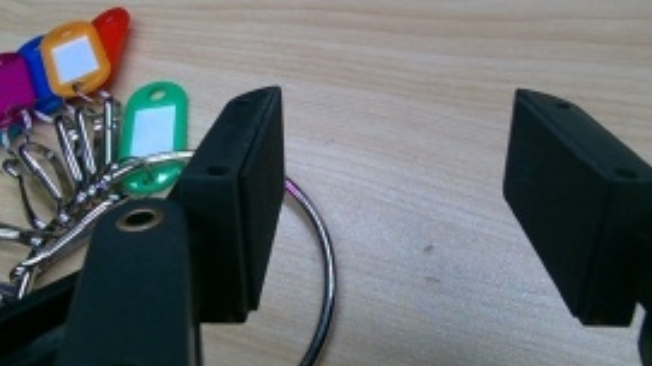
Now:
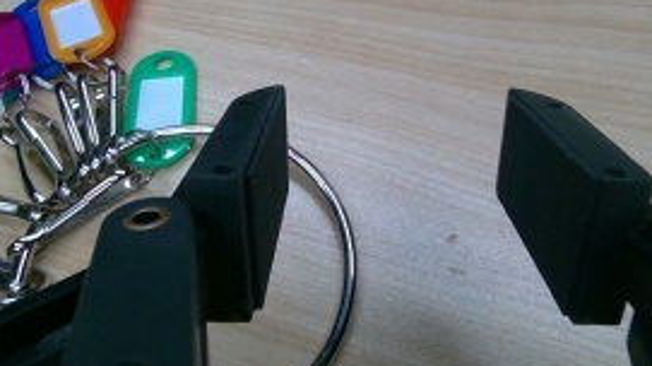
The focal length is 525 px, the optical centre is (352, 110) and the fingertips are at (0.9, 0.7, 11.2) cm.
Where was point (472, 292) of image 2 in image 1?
[448, 300]
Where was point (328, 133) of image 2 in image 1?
[311, 153]
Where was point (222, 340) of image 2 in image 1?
[210, 353]
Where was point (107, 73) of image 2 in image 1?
[102, 105]
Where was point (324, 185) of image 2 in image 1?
[306, 202]
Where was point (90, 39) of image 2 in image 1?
[87, 74]
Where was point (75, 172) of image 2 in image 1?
[73, 198]
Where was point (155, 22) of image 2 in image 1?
[149, 56]
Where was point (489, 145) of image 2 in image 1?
[466, 159]
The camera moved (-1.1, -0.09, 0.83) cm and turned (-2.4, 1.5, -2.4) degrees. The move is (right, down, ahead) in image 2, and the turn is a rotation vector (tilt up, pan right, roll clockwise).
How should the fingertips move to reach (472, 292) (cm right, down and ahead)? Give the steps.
Match in image 1: (448, 300)
Lens distortion: small
Corrected for the turn = (448, 300) rotated by (2.4, -1.5, 2.4) degrees = (425, 278)
Parallax in x = 425 - 472 = -47 px
Pixels from centre = 425 - 352 = 73 px
Depth = (focal length * move right - pixels from centre * move ahead) / parallax = (525 * (-1.1) - 73 * 0.83) / (-47) = (-577.5 - 60.59) / (-47) = -638.09 / (-47) = 13.6 cm
Right of the camera = (x - centre x) * depth / focal length = (472 - 352) * 13.6 / 525 = 3.1 cm
Down from the camera = (y - centre y) * depth / focal length = (292 - 110) * 13.6 / 525 = 4.7 cm
Offset = (right, down, depth) - fingertips = (3.1, 4.7, 13.6) - (0.9, 0.7, 11.2) = (2.2, 4.0, 2.4) cm
If I closed now, would that point be between the fingertips? no
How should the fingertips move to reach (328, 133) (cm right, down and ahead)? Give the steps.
Match in image 1: (311, 153)
Lens distortion: small
Corrected for the turn = (311, 153) rotated by (2.4, -1.5, 2.4) degrees = (296, 129)
Parallax in x = 296 - 328 = -32 px
Pixels from centre = 296 - 352 = -56 px
Depth = (focal length * move right - pixels from centre * move ahead) / parallax = (525 * (-1.1) - (-56) * 0.83) / (-32) = (-577.5 - (-46.48)) / (-32) = -531.02 / (-32) = 16.6 cm
Right of the camera = (x - centre x) * depth / focal length = (328 - 352) * 16.6 / 525 = -0.8 cm
Down from the camera = (y - centre y) * depth / focal length = (133 - 110) * 16.6 / 525 = 0.7 cm
Offset = (right, down, depth) - fingertips = (-0.8, 0.7, 16.6) - (0.9, 0.7, 11.2) = (-1.7, 0.0, 5.4) cm
If I closed now, would that point be between the fingertips? no
